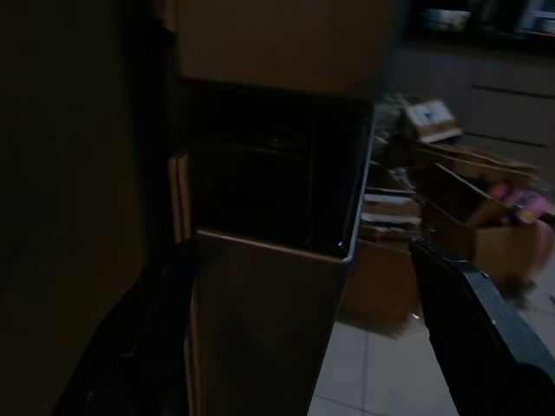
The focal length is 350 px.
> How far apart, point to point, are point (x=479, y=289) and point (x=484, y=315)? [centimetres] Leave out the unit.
0.7
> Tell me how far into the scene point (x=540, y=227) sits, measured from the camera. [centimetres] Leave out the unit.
90.5
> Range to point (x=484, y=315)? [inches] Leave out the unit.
2.8
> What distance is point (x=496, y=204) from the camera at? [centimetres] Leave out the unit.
90.5
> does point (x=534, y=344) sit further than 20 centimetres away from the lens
no
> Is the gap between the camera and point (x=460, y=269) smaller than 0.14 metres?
yes
